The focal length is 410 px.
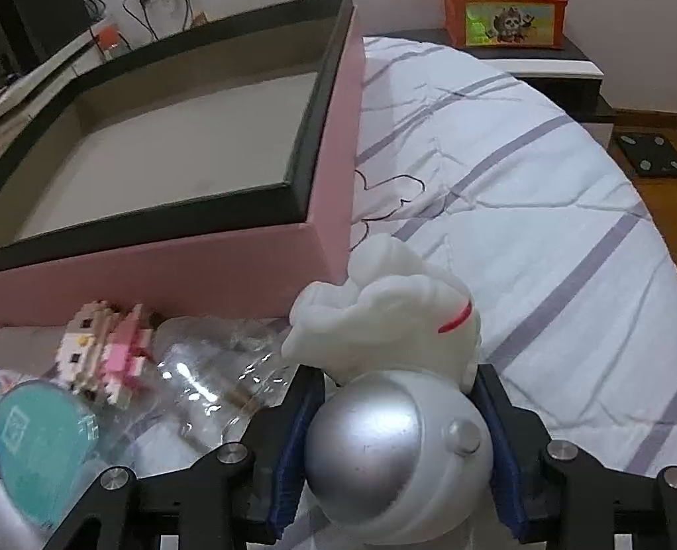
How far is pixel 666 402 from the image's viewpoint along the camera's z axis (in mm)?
98

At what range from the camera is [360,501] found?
0.078 meters

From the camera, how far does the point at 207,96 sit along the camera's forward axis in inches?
11.75

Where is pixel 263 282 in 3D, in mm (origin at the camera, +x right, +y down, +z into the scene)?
(-25, 3, 138)

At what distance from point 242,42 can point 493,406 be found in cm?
31.0

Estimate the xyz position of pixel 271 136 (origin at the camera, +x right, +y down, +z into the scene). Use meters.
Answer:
(-0.041, -0.082, 0.232)

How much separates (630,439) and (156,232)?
6.47 inches

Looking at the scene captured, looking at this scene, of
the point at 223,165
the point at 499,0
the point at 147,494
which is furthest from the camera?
the point at 499,0

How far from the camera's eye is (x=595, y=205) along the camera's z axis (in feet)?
0.501

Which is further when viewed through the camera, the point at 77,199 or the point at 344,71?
the point at 77,199

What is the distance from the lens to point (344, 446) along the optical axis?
0.273ft

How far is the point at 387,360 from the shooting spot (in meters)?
0.096

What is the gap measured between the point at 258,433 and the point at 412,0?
1312mm

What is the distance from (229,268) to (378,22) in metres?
1.258

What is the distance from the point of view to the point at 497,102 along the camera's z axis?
8.43 inches

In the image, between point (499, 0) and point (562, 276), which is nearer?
point (562, 276)

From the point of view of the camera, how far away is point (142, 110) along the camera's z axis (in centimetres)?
31.6
